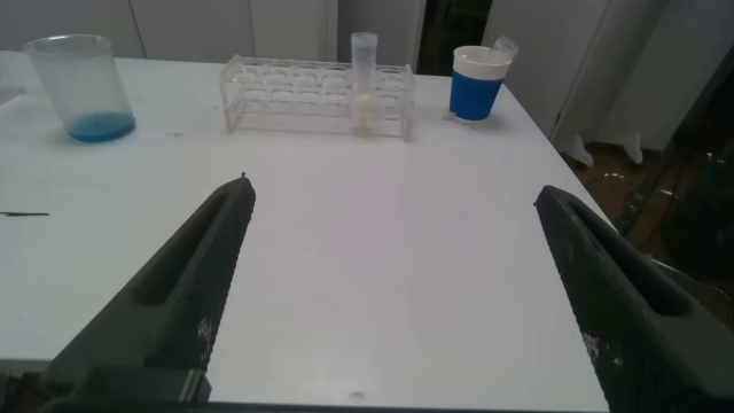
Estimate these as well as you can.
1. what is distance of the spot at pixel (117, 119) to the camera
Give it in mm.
~445 mm.
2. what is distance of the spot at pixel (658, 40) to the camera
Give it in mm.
~1595 mm.
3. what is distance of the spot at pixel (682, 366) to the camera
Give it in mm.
~64 mm.
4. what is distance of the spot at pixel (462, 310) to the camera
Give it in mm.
~294 mm.
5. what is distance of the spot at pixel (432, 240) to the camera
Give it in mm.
~351 mm.
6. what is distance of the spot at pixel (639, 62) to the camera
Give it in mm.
~1655 mm.
